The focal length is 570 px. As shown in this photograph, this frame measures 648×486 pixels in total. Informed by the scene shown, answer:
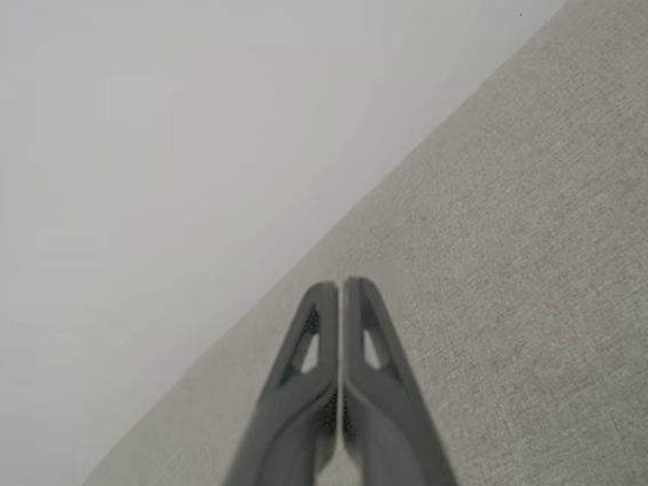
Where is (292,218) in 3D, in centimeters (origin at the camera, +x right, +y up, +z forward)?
(-3.1, 2.4, 56.0)

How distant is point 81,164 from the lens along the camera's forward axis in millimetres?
517

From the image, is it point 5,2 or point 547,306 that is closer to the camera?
point 547,306

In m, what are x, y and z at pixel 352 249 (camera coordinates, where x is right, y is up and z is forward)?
(0.019, -0.005, 0.391)

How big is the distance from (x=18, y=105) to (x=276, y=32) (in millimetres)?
234

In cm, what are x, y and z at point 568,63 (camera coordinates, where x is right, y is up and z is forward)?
(13.7, 10.1, 30.9)

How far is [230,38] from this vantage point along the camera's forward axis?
0.478m

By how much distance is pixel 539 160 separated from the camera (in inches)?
11.10

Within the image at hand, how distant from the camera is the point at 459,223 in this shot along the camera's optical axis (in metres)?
0.306

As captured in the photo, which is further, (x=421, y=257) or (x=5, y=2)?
(x=5, y=2)

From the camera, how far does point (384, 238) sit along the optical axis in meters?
0.365

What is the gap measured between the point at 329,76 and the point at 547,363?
1.169ft

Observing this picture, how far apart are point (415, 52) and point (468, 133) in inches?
7.14

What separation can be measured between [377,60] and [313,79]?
0.061m

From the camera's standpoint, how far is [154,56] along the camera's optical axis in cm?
47.8

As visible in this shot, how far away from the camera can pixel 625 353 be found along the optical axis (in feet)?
0.638

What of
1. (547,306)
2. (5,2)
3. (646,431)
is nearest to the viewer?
(646,431)

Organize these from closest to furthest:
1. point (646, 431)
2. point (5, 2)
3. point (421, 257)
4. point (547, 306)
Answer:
1. point (646, 431)
2. point (547, 306)
3. point (421, 257)
4. point (5, 2)

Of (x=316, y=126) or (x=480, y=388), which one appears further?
(x=316, y=126)

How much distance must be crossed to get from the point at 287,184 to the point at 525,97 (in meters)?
0.271

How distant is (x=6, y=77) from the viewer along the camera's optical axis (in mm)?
473

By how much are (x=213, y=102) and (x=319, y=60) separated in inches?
4.07

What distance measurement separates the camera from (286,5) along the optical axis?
0.471 meters
